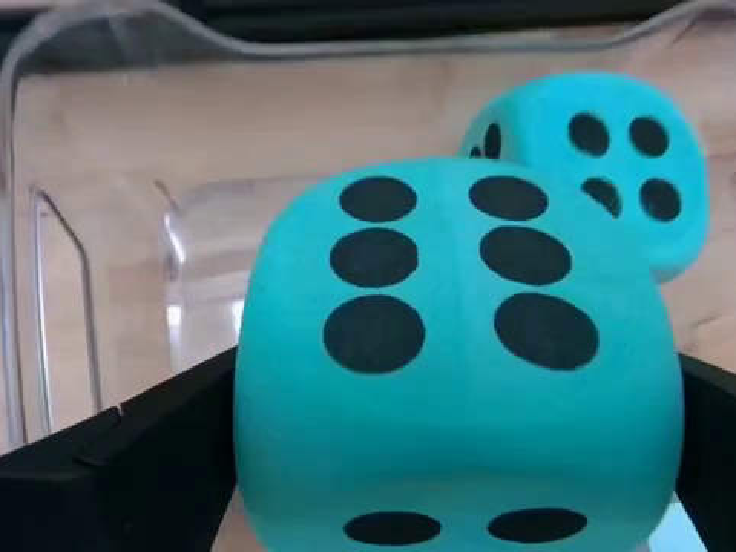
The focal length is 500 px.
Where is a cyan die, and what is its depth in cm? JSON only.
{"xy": [450, 307], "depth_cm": 7.9}
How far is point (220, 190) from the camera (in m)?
0.23
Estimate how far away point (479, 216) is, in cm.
9.3
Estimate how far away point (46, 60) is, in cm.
21.7
